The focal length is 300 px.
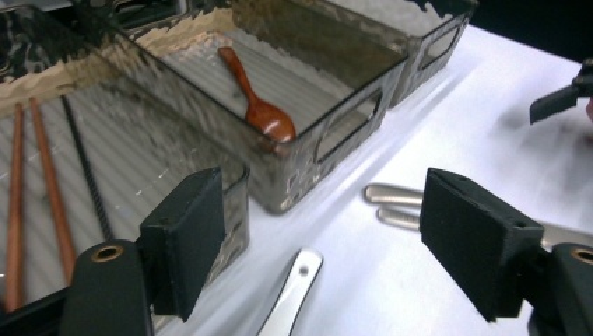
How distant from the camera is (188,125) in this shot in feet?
0.57

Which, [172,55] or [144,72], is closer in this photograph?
[144,72]

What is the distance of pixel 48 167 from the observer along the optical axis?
0.748ft

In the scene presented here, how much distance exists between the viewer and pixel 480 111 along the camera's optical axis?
0.33m

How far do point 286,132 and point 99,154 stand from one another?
15.3cm

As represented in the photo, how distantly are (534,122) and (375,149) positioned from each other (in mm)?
166

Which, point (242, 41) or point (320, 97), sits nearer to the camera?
point (320, 97)

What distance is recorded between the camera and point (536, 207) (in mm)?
253

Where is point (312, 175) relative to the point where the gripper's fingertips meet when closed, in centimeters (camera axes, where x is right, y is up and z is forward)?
(0.2, 0.2, 11.0)

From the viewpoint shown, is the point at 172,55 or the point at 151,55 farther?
the point at 172,55

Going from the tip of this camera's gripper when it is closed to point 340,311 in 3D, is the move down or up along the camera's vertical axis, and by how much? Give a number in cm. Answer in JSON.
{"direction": "down", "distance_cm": 8.1}

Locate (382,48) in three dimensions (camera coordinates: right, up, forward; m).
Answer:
(0.073, 0.102, 0.258)

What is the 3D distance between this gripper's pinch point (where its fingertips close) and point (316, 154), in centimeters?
9.6

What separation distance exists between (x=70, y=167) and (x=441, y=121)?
1.114 ft

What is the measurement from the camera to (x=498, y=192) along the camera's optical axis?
25.9 cm

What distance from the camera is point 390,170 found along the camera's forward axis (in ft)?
0.87

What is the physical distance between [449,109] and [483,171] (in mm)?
86

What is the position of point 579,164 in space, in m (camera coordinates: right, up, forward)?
(0.274, 0.003, 0.292)

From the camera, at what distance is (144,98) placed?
0.639 feet

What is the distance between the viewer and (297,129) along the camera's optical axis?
0.28m

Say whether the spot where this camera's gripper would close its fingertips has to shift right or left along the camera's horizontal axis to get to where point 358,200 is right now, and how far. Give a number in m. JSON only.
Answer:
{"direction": "right", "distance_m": 0.039}

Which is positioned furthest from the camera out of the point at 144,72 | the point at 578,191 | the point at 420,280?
the point at 578,191

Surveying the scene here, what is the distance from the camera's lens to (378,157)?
271mm

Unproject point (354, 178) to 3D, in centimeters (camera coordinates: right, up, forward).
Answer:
(4.8, -0.9, 25.4)

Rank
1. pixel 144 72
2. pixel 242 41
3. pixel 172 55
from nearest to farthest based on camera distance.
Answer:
pixel 144 72, pixel 172 55, pixel 242 41

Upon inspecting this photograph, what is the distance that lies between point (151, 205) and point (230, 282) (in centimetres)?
8.3
